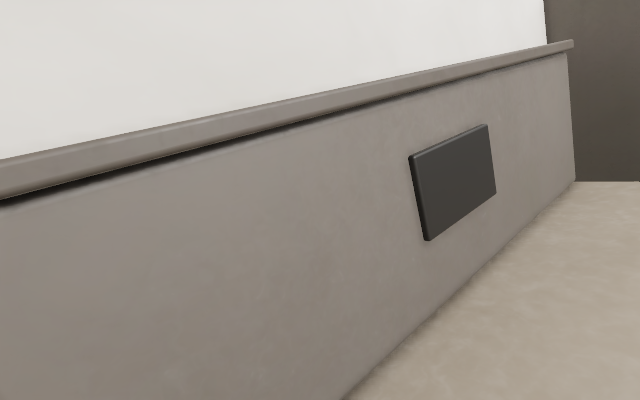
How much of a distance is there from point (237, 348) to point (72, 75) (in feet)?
1.679

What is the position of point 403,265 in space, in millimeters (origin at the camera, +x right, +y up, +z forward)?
(197, -155, 765)

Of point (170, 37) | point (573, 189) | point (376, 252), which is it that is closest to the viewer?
point (170, 37)

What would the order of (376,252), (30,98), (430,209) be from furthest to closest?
1. (430,209)
2. (376,252)
3. (30,98)

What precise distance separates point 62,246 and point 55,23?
0.365m

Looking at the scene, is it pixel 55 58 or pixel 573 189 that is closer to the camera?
pixel 55 58

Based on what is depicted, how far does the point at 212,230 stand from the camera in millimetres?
492

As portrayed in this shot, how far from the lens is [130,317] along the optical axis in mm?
431

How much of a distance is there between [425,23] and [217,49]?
726mm

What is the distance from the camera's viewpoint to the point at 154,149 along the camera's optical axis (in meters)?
0.422

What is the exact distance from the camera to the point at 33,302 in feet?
1.221

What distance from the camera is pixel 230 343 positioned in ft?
1.693

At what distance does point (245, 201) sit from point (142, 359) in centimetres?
26.0

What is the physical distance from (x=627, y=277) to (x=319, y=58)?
3.083 feet

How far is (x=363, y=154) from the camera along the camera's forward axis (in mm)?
673

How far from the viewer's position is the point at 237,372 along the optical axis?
20.68 inches

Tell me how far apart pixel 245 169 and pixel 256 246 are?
0.419ft

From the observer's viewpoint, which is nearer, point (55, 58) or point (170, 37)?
point (55, 58)

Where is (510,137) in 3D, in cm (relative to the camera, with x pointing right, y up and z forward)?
(62.7, 20.6, 106.6)

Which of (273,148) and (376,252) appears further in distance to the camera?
(376,252)

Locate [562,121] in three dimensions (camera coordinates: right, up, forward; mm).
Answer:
(1002, 324, 1339)

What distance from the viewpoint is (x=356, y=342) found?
683 millimetres

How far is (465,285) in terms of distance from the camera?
0.946m
